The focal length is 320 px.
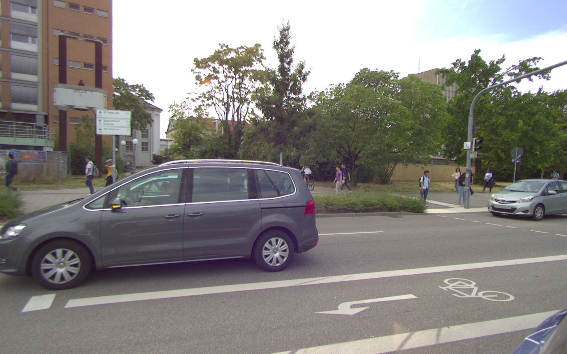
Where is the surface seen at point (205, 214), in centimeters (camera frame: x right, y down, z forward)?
(-114, 53, 465)

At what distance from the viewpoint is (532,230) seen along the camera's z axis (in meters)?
9.30

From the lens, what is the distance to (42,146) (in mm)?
18808

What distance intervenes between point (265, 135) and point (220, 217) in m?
7.50

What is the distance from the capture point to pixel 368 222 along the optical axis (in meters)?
10.5

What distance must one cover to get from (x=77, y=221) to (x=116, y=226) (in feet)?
1.51

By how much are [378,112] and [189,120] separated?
36354mm

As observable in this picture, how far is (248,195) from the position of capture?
4977 mm

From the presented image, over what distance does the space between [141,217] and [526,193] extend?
13433mm

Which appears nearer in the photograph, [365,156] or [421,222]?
[421,222]

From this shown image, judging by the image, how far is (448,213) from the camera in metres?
13.2

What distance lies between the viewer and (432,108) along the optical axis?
18.4m

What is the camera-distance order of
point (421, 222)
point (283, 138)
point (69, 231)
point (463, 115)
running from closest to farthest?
point (69, 231)
point (421, 222)
point (283, 138)
point (463, 115)

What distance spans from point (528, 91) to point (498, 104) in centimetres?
214

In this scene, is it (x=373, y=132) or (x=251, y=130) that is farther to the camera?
(x=373, y=132)

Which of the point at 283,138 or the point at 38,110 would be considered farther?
the point at 38,110

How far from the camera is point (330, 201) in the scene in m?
12.3

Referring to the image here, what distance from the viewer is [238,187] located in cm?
489

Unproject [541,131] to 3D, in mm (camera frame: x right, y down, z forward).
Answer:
(20039, -3378, 25417)

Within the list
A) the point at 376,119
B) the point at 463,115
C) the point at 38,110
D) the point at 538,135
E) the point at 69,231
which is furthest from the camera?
the point at 38,110

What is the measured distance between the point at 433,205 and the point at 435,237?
25.9 feet

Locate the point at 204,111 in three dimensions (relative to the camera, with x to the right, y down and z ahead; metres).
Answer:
(-10.59, -8.51, 43.03)

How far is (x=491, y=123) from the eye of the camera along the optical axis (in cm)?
2833
